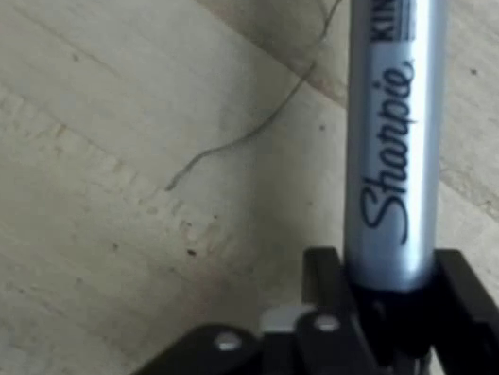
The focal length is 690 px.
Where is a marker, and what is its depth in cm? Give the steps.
Location: (394, 108)
Endpoints: (349, 84), (443, 88)
Apparent size = sqrt((443 - 349)^2 + (88 - 84)^2) = 94 px
Real size ≈ 2.0 cm
Distance = focal length * real size / apparent size = 690 * 2.0 / 94 = 14.7 cm
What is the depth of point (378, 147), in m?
0.148
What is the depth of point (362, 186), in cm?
15.2
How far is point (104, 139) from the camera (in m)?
0.184
